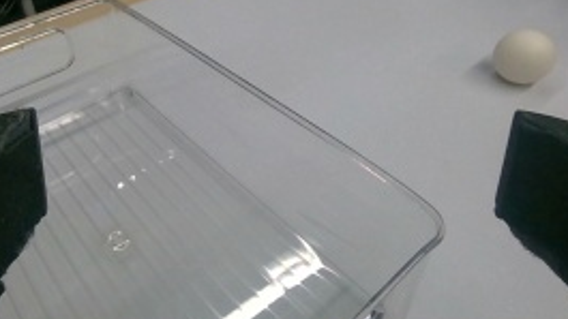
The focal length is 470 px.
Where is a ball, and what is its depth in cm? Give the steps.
Location: (521, 58)
Edge pixels: (501, 78), (545, 34)
Apparent size = sqrt((545 - 501)**2 + (78 - 34)**2) = 62 px
Physical size ~ 4.3 cm
Depth = focal length * physical size / apparent size = 470 * 4.3 / 62 = 32.6 cm
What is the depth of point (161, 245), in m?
0.256
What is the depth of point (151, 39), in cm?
30.2
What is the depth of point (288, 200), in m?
0.272
